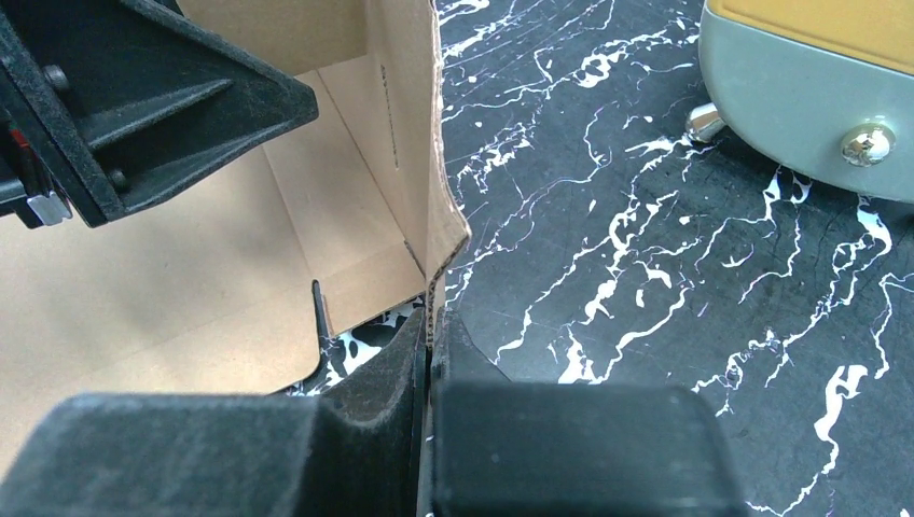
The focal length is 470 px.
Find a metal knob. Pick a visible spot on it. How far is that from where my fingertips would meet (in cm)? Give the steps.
Where the fingertips would meet: pixel (433, 318), depth ≈ 14.9 cm
Metal knob: pixel (868, 142), depth ≈ 24.8 cm
Forward = object depth − fingertip depth = 24.8 − 14.9 = 9.9 cm
Right of the fingertips ≈ 22.8 cm
Down from the fingertips ≈ -8.2 cm
Distance = √(forward² + right² + down²) = √(9.9² + 22.8² + (-8.2)²) = 26.2 cm
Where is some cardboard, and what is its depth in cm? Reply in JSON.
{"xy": [160, 304], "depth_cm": 26.7}
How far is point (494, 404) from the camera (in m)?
0.033
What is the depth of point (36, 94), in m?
0.110
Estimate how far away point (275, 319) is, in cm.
26.3
